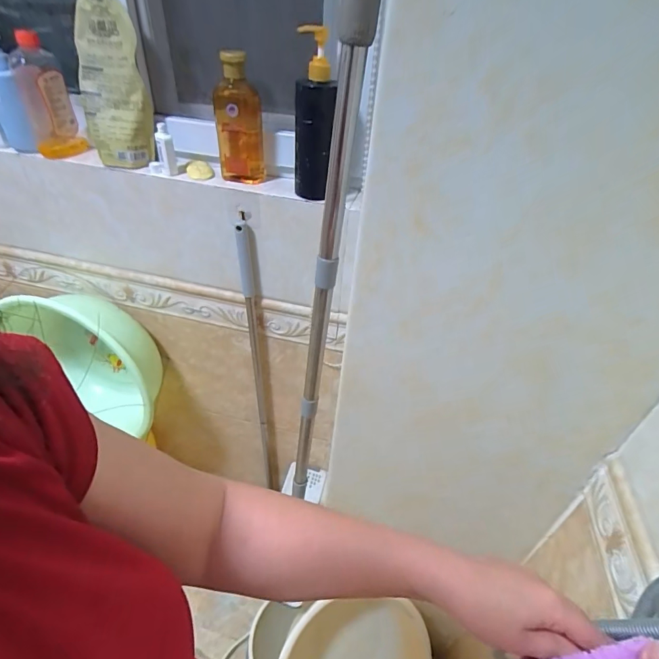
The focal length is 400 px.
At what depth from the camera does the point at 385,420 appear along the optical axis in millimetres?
608

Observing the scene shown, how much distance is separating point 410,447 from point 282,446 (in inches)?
19.17

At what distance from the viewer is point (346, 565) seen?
31.8 cm

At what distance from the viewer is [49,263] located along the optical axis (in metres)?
0.755

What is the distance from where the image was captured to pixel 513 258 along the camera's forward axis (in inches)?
16.29

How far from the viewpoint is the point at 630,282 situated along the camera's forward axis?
39.9 cm

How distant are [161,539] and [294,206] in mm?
480

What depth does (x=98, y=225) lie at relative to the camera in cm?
70.3

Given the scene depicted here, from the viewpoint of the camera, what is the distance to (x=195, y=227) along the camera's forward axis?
0.689 meters

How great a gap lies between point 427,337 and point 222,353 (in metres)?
0.508

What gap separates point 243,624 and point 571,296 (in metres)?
1.212

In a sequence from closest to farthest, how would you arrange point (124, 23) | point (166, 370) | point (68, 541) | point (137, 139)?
point (68, 541)
point (124, 23)
point (137, 139)
point (166, 370)

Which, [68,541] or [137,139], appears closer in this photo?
[68,541]

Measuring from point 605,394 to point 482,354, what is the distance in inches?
6.00

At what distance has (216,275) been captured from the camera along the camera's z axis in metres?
0.736

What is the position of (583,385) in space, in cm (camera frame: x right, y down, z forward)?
(31.3, 7.0, 49.1)

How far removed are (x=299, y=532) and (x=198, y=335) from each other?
595 mm

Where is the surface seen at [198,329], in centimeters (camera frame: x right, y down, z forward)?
(-27.4, 0.1, 83.5)

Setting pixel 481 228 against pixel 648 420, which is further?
pixel 648 420

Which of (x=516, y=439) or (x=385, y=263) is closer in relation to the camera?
(x=385, y=263)

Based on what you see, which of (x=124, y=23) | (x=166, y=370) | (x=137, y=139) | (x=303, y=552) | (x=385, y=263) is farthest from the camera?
(x=166, y=370)

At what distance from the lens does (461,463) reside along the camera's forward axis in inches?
24.03

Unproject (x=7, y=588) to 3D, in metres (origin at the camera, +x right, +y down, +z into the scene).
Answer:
(-0.135, 0.109, 0.168)
